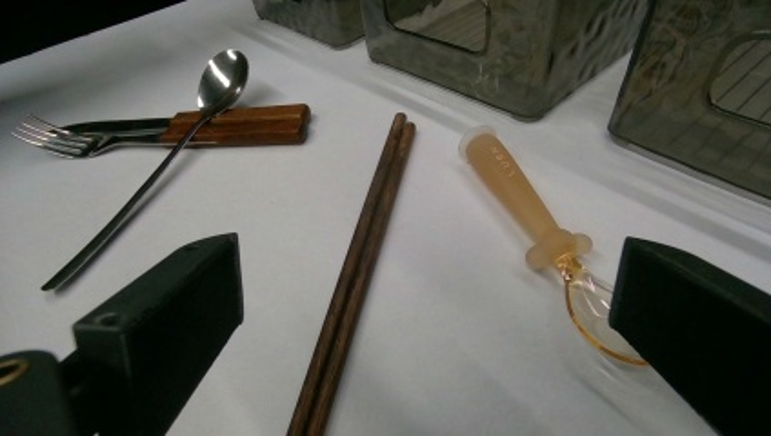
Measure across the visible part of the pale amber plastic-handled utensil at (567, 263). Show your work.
Real span: about 12.8 cm
Edges: (467, 132), (645, 364)
Span in the image = sqrt((645 - 467)^2 + (364 - 132)^2) = 292 px
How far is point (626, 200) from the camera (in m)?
0.17
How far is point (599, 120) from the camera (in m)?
0.21
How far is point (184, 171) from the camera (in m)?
0.24
